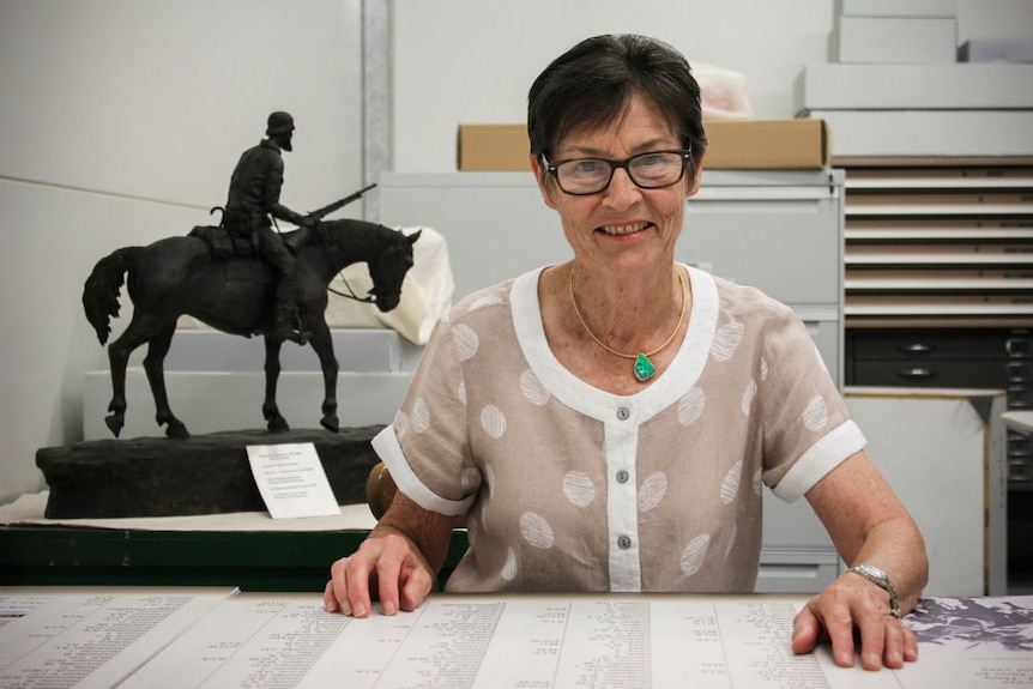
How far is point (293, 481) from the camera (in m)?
1.818
